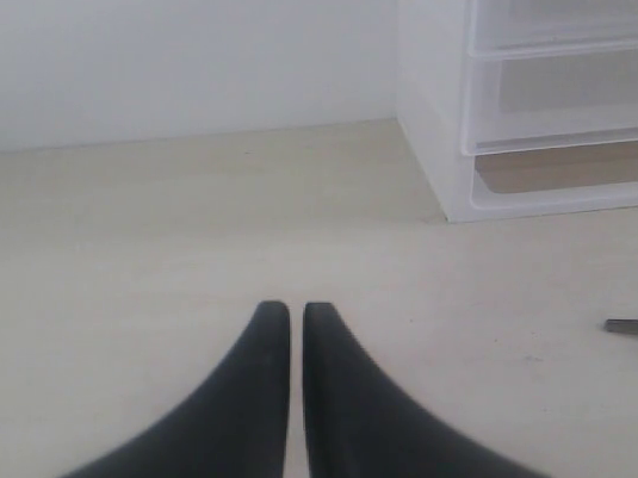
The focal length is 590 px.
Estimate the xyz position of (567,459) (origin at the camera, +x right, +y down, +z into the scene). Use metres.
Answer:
(0.123, 0.109, 0.305)

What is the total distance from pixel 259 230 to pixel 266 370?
1.330 ft

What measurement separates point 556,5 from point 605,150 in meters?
0.213

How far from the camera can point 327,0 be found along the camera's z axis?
1.880 ft

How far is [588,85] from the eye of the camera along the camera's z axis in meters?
0.452

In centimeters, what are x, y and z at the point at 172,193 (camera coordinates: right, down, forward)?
(-13.9, -4.3, 55.0)

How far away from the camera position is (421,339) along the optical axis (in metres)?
0.376

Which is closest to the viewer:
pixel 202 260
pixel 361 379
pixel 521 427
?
pixel 361 379

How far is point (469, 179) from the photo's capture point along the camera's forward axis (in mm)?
455

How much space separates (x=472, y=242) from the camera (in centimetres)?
45.7

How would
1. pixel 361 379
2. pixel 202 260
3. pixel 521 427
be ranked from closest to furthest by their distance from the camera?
pixel 361 379 < pixel 521 427 < pixel 202 260

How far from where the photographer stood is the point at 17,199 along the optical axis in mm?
565

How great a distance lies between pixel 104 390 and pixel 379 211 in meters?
0.259

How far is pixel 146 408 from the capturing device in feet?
1.139

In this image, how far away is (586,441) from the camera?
1.023 ft

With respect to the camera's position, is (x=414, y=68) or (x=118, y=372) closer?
(x=118, y=372)

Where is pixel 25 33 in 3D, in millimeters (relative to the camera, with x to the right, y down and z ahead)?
(-288, -201, 562)

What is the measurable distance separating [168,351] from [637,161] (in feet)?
1.451

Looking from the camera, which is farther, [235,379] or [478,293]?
[478,293]

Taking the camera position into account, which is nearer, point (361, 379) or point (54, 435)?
point (361, 379)

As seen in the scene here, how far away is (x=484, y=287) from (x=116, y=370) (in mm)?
249

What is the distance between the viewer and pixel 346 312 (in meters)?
0.401

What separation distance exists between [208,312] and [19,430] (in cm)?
13.0
